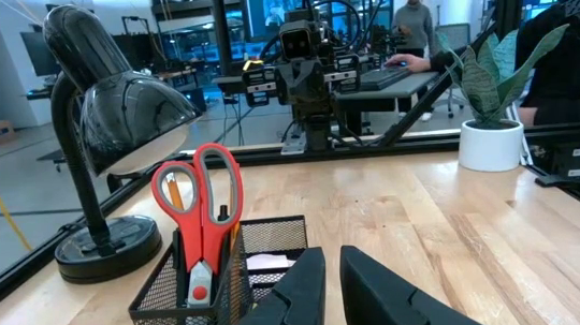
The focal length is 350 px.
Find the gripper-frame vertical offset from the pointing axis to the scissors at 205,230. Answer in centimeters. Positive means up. -5.8
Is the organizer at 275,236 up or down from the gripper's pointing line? down
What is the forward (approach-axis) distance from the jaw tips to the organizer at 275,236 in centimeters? 28.9
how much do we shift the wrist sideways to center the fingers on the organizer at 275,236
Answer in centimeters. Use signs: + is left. 3.7
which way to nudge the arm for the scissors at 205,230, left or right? left
